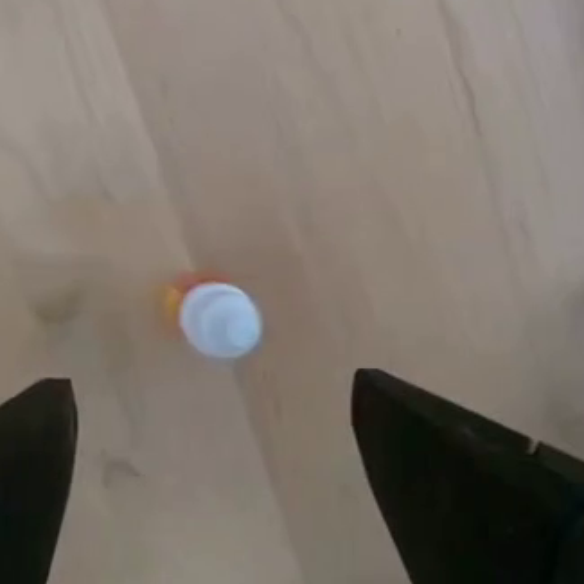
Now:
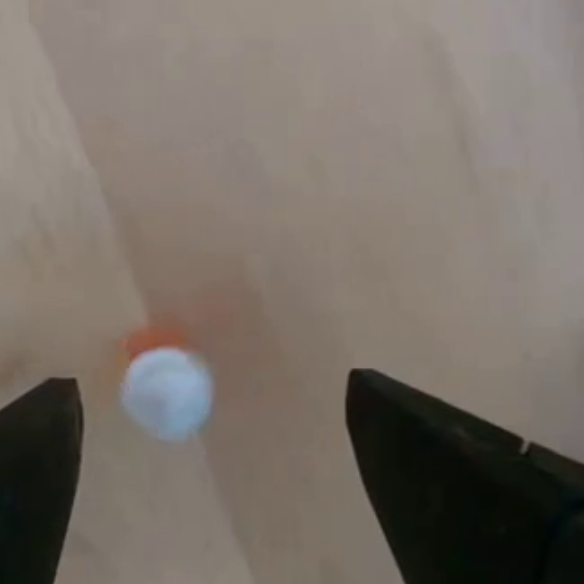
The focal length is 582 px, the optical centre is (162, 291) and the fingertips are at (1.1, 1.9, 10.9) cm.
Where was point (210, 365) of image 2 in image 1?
[255, 299]
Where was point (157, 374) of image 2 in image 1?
[212, 302]
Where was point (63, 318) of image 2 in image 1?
[116, 261]
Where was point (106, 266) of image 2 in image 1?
[156, 215]
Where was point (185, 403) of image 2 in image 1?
[240, 326]
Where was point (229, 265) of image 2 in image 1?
[266, 215]
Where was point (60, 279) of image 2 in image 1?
[114, 225]
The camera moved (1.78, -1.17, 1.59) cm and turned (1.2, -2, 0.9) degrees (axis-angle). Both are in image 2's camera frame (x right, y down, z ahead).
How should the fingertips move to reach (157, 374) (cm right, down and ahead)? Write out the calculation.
Match in image 1: (212, 302)
Lens distortion: small
With the camera's turn undone = (212, 302) rotated by (-1.2, 2, -0.9) degrees = (233, 313)
Parallax in x = 233 - 157 = 76 px
Pixels from centre = 233 - 162 = 71 px
Depth = (focal length · move right - pixels from centre · move ahead) / parallax = (582 · 1.78 - 71 · 1.59) / 76 = (1035.96 - 112.89) / 76 = 923.07 / 76 = 12.1 cm
Right of the camera = (x - centre x) · depth / focal length = (157 - 162) · 12.1 / 582 = -0.1 cm
Down from the camera = (y - centre y) · depth / focal length = (374 - 291) · 12.1 / 582 = 1.7 cm
From the fingertips = (right, down, depth) - fingertips = (-0.1, 1.7, 12.1) - (1.1, 1.9, 10.9) = (-1.2, -0.2, 1.2) cm
Would closing now pinch that exact spot? maybe
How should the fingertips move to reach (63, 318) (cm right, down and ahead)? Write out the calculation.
Match in image 1: (116, 261)
Lens distortion: small
With the camera's turn undone = (116, 261) rotated by (-1.2, 2, -0.9) degrees = (136, 274)
Parallax in x = 136 - 63 = 73 px
Pixels from centre = 136 - 162 = -26 px
Depth = (focal length · move right - pixels from centre · move ahead) / parallax = (582 · 1.78 - (-26) · 1.59) / 73 = (1035.96 - (-41.34)) / 73 = 1077.3 / 73 = 14.8 cm
Right of the camera = (x - centre x) · depth / focal length = (63 - 162) · 14.8 / 582 = -2.5 cm
Down from the camera = (y - centre y) · depth / focal length = (318 - 291) · 14.8 / 582 = 0.7 cm
From the fingertips = (right, down, depth) - fingertips = (-2.5, 0.7, 14.8) - (1.1, 1.9, 10.9) = (-3.6, -1.2, 3.9) cm
Would closing now pinch that exact spot? no
